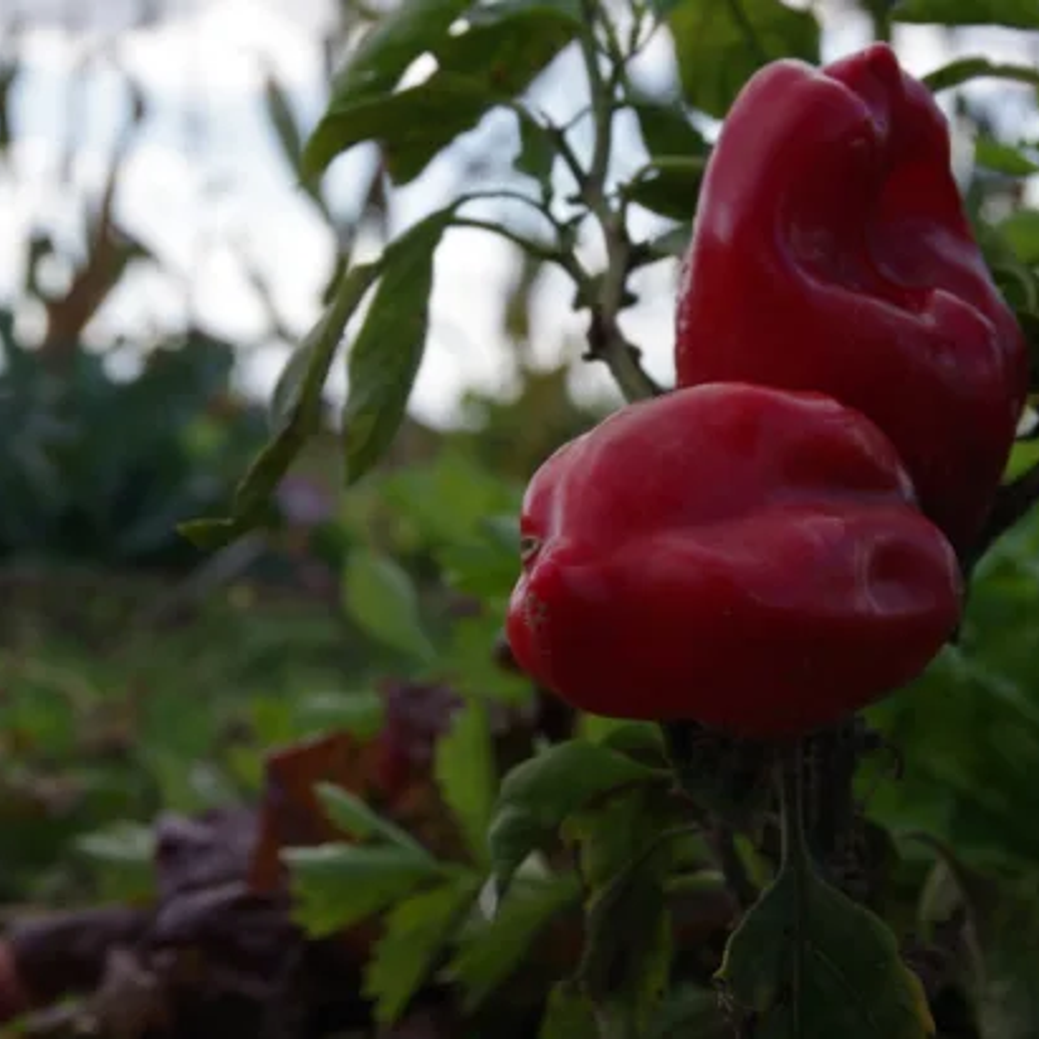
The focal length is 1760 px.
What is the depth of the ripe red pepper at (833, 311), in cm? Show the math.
Edge pixels: (770, 64), (963, 551)
Real size ≈ 13.2 cm
Size in the image = √((963 - 770)² + (551 - 64)²) = 524 px
Depth = focal length · real size / size in the image = 1760 · 13.2 / 524 = 44.3 cm
